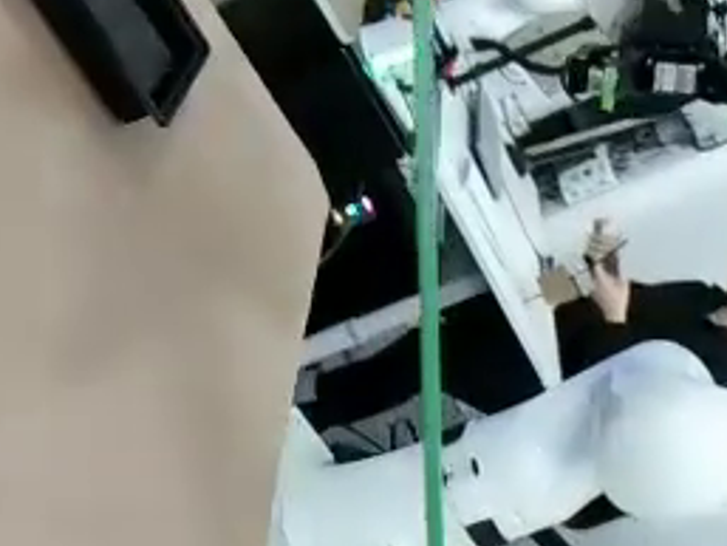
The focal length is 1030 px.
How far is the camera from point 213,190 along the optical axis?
70.8 cm

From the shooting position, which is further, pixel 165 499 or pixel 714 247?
pixel 714 247

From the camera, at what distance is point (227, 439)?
1.934 feet

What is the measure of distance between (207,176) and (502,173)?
6.044 feet

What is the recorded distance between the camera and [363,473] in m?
0.902

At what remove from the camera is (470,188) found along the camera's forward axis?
211.6 cm

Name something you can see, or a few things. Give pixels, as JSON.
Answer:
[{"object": "PCB", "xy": [422, 360]}]

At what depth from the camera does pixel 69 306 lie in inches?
19.83

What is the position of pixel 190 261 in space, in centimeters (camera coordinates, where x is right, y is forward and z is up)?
(-10.8, 63.8, 0.8)

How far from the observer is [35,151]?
52.9 cm

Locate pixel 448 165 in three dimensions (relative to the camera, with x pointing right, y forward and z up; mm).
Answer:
(164, 2009, 213)

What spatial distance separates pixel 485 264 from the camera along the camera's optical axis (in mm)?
1996

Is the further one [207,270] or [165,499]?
[207,270]

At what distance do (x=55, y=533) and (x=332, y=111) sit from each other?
158.9cm

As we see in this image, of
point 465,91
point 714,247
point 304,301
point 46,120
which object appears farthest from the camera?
point 714,247

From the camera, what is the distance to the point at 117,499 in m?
0.472

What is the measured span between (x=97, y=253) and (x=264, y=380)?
0.534ft

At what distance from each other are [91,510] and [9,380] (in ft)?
0.230
